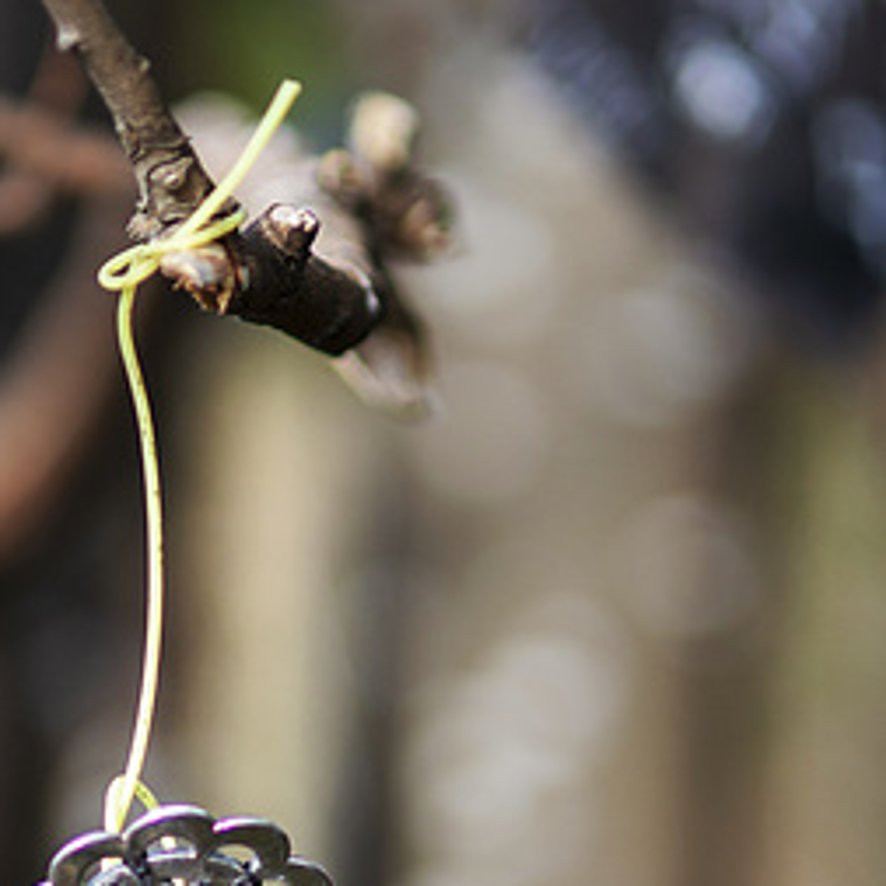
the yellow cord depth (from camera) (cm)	36.7
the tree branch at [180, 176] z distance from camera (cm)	34.5
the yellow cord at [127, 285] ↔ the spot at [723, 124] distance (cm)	19.5
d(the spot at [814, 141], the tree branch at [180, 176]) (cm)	21.6
